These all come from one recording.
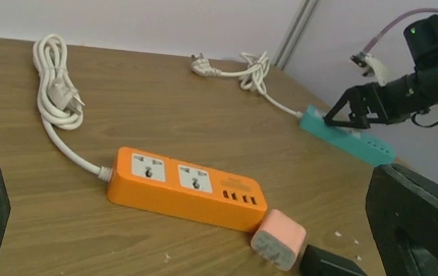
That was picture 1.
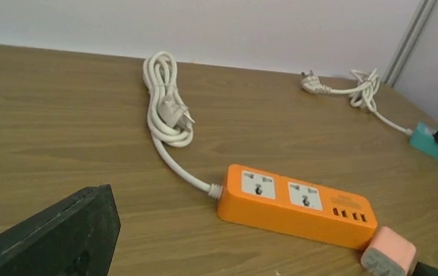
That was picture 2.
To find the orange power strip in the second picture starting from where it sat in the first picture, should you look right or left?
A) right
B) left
A) right
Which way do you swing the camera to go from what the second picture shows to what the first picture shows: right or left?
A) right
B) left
A) right
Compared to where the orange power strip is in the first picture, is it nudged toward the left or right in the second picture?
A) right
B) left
A) right
